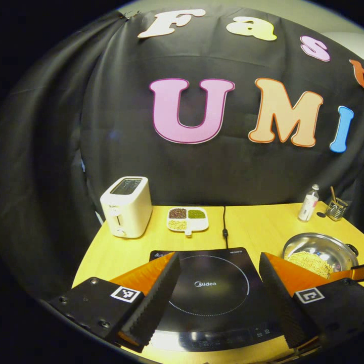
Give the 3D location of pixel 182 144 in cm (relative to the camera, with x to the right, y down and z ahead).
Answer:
(-0.1, -15.7, 58.5)

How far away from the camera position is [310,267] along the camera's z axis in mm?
275

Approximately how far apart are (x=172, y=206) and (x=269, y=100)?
0.620 m

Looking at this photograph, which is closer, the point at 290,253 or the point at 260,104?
the point at 290,253

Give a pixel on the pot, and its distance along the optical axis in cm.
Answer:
[319, 253], 31.0 cm

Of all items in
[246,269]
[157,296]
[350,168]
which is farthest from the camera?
[350,168]

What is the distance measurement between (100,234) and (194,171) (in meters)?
0.450

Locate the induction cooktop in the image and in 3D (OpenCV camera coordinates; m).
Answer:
(212,288), at (0.051, 0.263, 0.277)

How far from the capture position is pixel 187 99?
50.7 centimetres

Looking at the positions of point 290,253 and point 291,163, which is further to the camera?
point 291,163

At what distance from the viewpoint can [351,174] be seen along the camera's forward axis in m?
0.545

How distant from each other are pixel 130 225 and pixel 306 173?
0.762m

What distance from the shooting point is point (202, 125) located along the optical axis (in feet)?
1.771

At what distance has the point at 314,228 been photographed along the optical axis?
0.474 metres

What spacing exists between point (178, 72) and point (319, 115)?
60.3 cm

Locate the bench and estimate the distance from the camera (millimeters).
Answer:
(250,222), 571 millimeters

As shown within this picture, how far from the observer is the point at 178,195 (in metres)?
0.685

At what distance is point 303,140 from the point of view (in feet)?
1.644

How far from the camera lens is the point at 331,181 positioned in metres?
0.578

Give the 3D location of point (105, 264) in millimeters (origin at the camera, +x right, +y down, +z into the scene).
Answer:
(-243, 264, 383)
